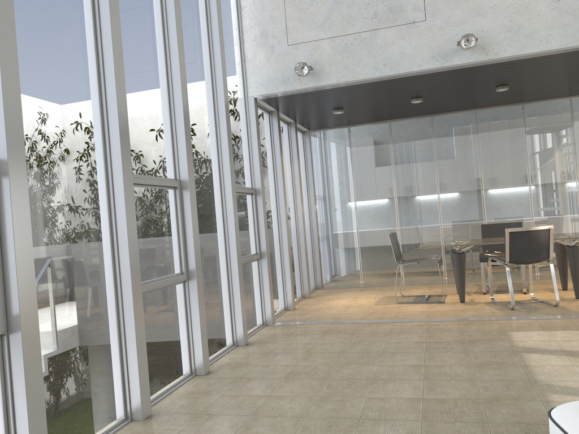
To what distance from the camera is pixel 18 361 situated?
93.1 inches

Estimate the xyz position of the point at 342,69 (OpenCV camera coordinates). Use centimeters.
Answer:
(60, -164, 559)

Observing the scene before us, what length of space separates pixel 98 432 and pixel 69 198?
55.2 inches

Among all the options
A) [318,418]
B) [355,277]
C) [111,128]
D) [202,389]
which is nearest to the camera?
[318,418]

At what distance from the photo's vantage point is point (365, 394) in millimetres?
3385

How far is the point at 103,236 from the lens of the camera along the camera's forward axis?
319 centimetres

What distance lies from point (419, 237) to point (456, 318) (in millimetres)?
2788

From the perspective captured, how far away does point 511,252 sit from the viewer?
565cm

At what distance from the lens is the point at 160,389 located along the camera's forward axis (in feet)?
12.1

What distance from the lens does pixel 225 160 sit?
5.01 meters

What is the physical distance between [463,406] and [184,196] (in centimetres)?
258

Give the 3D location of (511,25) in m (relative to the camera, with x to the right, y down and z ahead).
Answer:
(2.26, -1.96, 5.11)

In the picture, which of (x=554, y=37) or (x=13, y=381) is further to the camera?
(x=554, y=37)

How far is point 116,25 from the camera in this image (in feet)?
10.9

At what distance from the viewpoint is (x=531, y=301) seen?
597 cm

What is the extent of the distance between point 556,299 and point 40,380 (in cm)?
525

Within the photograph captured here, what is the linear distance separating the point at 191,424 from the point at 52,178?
169cm

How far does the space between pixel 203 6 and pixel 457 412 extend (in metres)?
4.24

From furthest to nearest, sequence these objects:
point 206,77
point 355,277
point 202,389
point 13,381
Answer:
point 355,277
point 206,77
point 202,389
point 13,381

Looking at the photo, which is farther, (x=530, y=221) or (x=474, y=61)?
(x=530, y=221)

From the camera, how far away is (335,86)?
5.69 metres

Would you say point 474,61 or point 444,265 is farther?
point 444,265

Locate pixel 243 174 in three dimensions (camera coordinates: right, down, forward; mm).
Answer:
(-516, -478, 5687)
